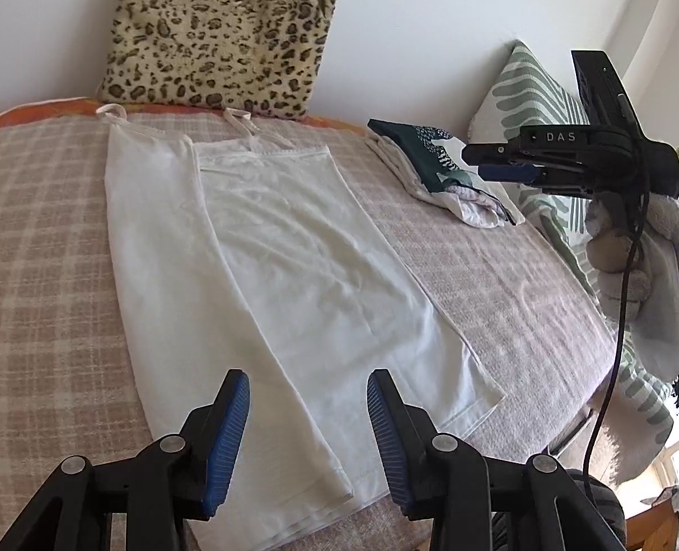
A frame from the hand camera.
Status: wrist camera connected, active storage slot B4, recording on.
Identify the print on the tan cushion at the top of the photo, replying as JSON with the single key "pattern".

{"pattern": "leopard print"}

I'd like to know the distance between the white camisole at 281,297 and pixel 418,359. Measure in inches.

Estimated: 5 inches.

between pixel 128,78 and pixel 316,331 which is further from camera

It would be pixel 128,78.

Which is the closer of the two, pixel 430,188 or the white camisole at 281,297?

Should be the white camisole at 281,297.

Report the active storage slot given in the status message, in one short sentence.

The active storage slot is B4.

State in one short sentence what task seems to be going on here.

A white garment is being folded on a bed.

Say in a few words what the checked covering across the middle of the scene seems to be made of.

Soft woven fabric

